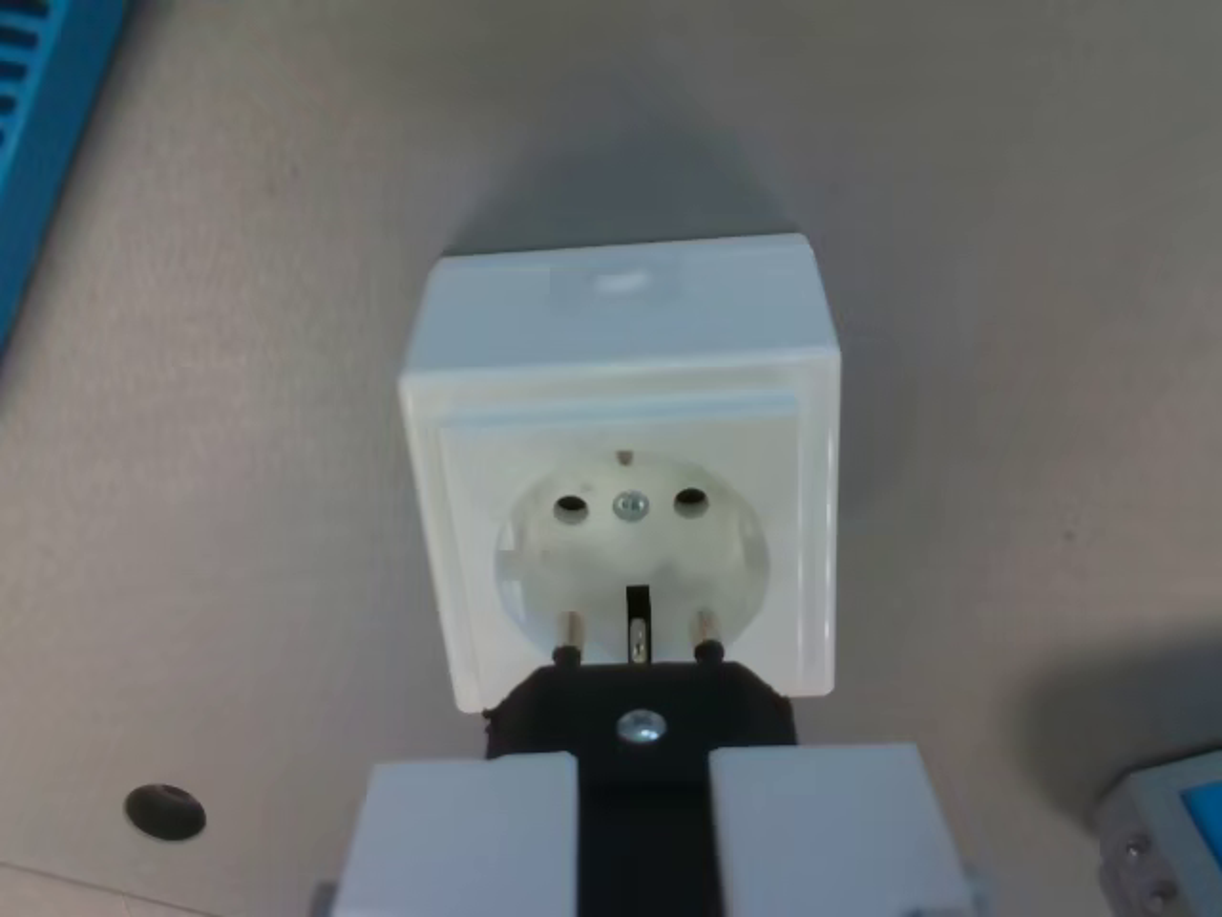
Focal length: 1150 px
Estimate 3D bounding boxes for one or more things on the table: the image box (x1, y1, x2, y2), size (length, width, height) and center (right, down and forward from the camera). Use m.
white power socket: [399, 235, 840, 713]; [0.060, 0.058, 0.050]; [0.003, 0.000, 0.188] m

